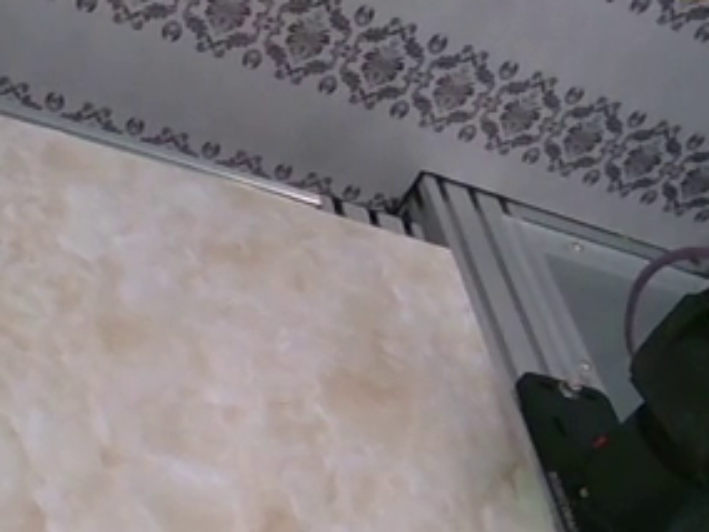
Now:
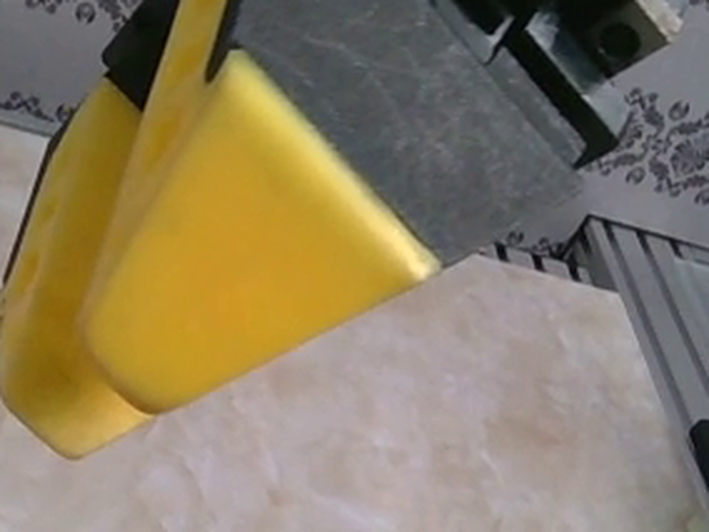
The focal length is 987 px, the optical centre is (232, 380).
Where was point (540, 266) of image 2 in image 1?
[375, 220]
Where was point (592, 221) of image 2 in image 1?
[426, 177]
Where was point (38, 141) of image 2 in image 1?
out of view
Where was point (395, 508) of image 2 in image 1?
[230, 465]
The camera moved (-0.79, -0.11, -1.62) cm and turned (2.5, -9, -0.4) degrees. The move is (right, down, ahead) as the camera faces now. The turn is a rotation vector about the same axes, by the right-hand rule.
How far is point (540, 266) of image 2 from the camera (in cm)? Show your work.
In image 1: (375, 220)
Lens distortion: small
Corrected for the turn = (375, 220) rotated by (-2.5, 9, 0.4) degrees = (538, 261)
Shift in y = 261 − 266 = -5 px, too small to triangulate
Depth ≈ 73.1 cm
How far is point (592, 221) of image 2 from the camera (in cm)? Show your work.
In image 1: (426, 177)
Lens distortion: small
Corrected for the turn = (426, 177) rotated by (-2.5, 9, 0.4) degrees = (593, 216)
Shift in y = 216 − 221 = -5 px, too small to triangulate
Depth ≈ 75.7 cm
